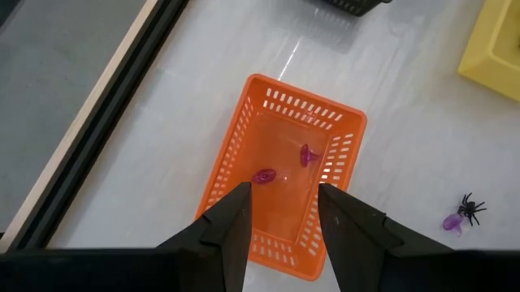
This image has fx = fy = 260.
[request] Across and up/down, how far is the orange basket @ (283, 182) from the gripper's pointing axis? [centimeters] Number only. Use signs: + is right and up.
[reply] 1.2, -7.3
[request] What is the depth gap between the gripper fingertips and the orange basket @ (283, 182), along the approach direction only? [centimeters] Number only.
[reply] 15.2
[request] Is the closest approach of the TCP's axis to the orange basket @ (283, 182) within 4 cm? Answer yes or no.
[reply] no
